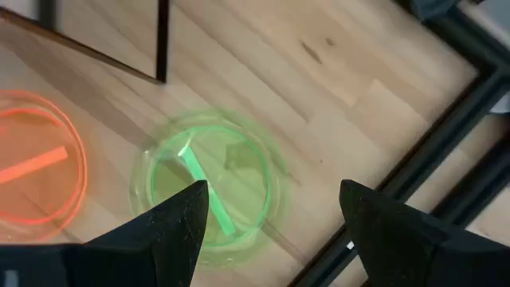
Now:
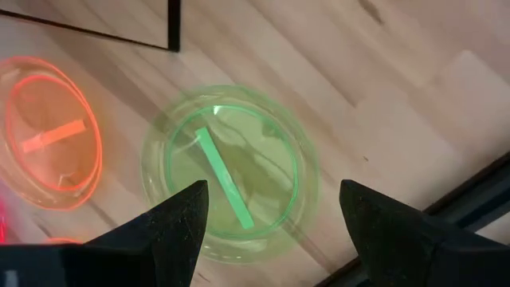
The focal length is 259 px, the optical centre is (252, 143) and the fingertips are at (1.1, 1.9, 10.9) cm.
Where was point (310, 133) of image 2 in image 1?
[276, 144]
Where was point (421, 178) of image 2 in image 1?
[362, 172]
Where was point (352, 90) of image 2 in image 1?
[305, 109]
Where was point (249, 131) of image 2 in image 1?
[226, 146]
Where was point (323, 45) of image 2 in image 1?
[280, 77]
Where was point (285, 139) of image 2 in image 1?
[257, 150]
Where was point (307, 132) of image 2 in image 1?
[273, 143]
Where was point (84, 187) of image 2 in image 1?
[61, 216]
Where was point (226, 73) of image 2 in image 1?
[205, 100]
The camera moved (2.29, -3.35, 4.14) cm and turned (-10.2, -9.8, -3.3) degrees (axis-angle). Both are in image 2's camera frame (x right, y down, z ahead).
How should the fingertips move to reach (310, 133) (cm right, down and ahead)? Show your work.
Match in image 1: (276, 144)
Lens distortion: small
Without the rotation = (276, 144) rotated by (10.2, 9.8, 3.3) degrees = (324, 99)
Disparity in y = 99 - 133 = -34 px
Pixels from centre = 99 - 143 = -44 px
Depth = (focal length * move down - pixels from centre * move ahead) / disparity = (259 * (-3.35) - (-44) * 4.14) / (-34) = (-867.65 - (-182.16)) / (-34) = -685.49 / (-34) = 20.2 cm
Right of the camera = (x - centre x) * depth / focal length = (310 - 252) * 20.2 / 259 = 4.5 cm
Down from the camera = (y - centre y) * depth / focal length = (133 - 143) * 20.2 / 259 = -0.8 cm
Offset = (right, down, depth) - fingertips = (4.5, -0.8, 20.2) - (1.1, 1.9, 10.9) = (3.4, -2.7, 9.3) cm
Between the fingers? no
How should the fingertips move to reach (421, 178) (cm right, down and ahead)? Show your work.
Match in image 1: (362, 172)
Lens distortion: small
Without the rotation = (362, 172) rotated by (10.2, 9.8, 3.3) degrees = (417, 134)
Disparity in y = 134 - 178 = -44 px
Pixels from centre = 134 - 143 = -9 px
Depth = (focal length * move down - pixels from centre * move ahead) / disparity = (259 * (-3.35) - (-9) * 4.14) / (-44) = (-867.65 - (-37.26)) / (-44) = -830.39 / (-44) = 18.9 cm
Right of the camera ~ 12.5 cm
Down from the camera ~ 2.6 cm
Offset = (right, down, depth) - fingertips = (12.5, 2.6, 18.9) - (1.1, 1.9, 10.9) = (11.4, 0.7, 8.0) cm
Between the fingers? no
